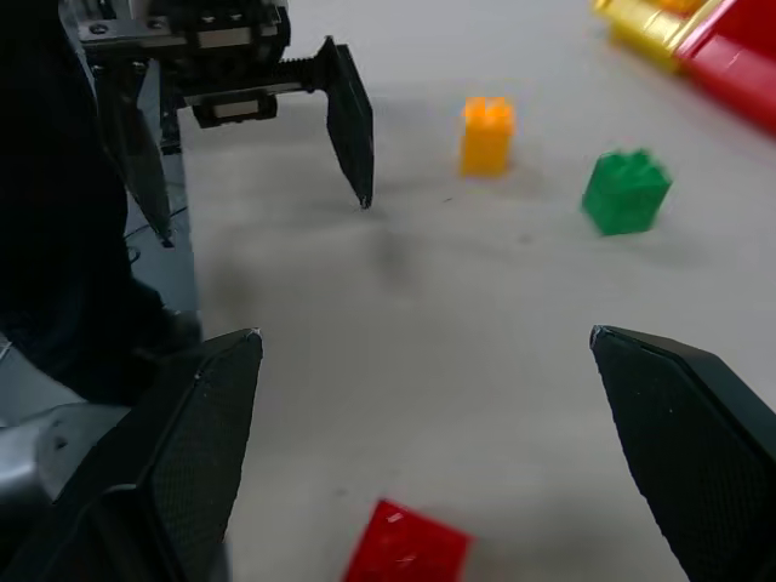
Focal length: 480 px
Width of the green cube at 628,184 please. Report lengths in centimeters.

4.1 centimeters.

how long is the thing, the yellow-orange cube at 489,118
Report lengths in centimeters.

4.8 centimeters.

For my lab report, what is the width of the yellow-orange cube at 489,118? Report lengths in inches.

1.2 inches.

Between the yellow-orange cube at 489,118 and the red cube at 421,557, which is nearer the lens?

The red cube.

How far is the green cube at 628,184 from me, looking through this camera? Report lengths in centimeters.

26.6 centimeters.

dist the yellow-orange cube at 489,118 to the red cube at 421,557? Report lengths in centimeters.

25.1 centimeters.

